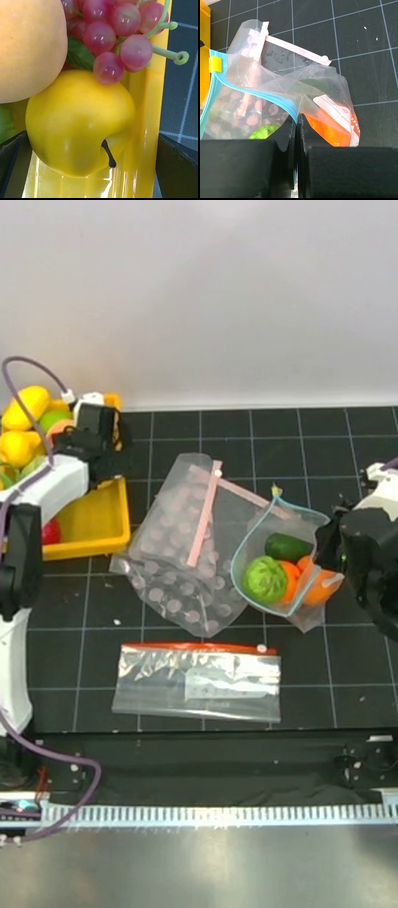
Query: The yellow tray at (x=145, y=116), relative to the gripper: left side or right side? Use a full sentence.
Result: The side of the gripper that the yellow tray at (x=145, y=116) is on is the right.
Query: what is distance of the yellow apple at (x=78, y=122) to the camera
Use a full sentence.
Result: From the lens, the yellow apple at (x=78, y=122) is about 4.3in away.
Query: How far off is the yellow tray at (x=145, y=116) from whoever took this picture? Use a full sentence.
Result: The photo places the yellow tray at (x=145, y=116) at a depth of 5.1in.
